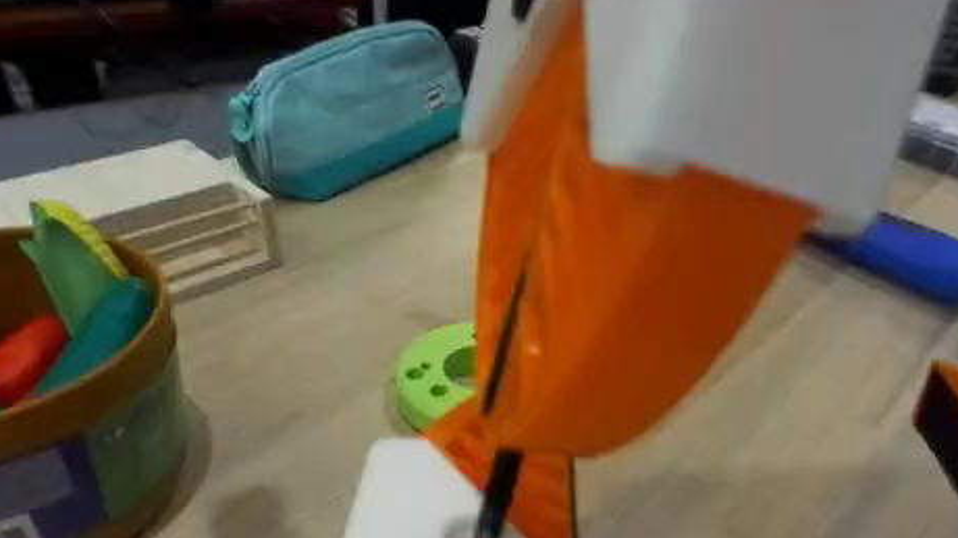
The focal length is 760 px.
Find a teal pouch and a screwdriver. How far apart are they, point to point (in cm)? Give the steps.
Teal pouch: pixel (350, 106), depth ≈ 59.5 cm
Screwdriver: pixel (902, 252), depth ≈ 54.7 cm
Offset across the image ≈ 43.1 cm
Depth offset = 59.5 - 54.7 = 4.8 cm
Distance = √(offset across the image² + depth offset²) = √(43.1² + 4.8²) = 43.4 cm
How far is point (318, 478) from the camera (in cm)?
36.9
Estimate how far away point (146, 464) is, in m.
0.309
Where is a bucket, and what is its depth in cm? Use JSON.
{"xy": [44, 476], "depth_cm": 27.1}
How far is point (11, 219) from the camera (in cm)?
42.9
